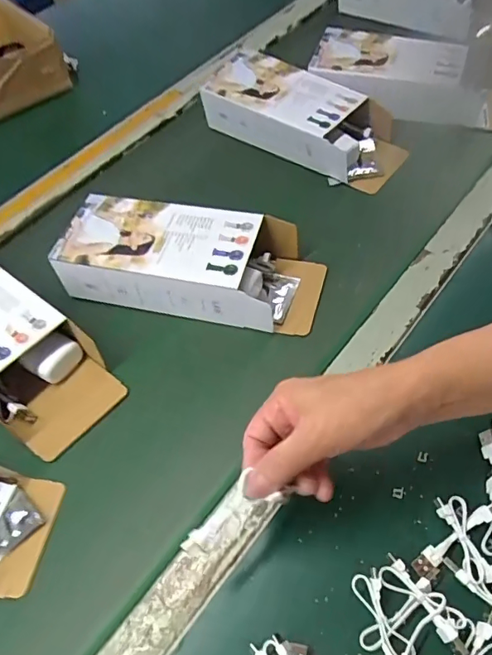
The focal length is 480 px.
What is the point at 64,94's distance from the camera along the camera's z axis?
798mm

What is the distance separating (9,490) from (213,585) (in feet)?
0.63

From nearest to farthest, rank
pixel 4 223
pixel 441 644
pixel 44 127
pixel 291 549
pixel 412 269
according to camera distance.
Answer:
1. pixel 441 644
2. pixel 291 549
3. pixel 412 269
4. pixel 4 223
5. pixel 44 127

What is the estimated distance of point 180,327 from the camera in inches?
19.73

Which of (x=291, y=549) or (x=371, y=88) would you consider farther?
(x=371, y=88)

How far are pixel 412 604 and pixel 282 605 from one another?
9.2 cm

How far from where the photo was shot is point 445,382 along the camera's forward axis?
0.910 feet

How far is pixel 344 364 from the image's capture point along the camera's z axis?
1.464 ft

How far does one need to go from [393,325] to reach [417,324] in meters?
0.02

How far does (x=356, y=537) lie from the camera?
334mm

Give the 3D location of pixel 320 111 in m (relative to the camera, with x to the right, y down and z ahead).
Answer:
(0.096, -0.239, 0.609)

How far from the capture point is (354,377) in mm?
292

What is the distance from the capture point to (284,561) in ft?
1.08

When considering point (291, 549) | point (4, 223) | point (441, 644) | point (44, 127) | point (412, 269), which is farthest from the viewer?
point (44, 127)

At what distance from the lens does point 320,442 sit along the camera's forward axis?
28.3 centimetres

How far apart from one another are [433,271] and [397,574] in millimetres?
315

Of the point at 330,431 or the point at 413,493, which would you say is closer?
the point at 330,431

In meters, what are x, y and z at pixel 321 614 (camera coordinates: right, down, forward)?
(0.055, 0.207, 0.304)

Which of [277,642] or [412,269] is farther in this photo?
[412,269]

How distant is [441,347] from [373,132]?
422mm

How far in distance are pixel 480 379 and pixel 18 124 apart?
0.75 m

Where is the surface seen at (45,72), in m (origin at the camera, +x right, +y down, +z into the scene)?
(-0.257, -0.323, 0.766)

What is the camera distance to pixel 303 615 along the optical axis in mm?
305
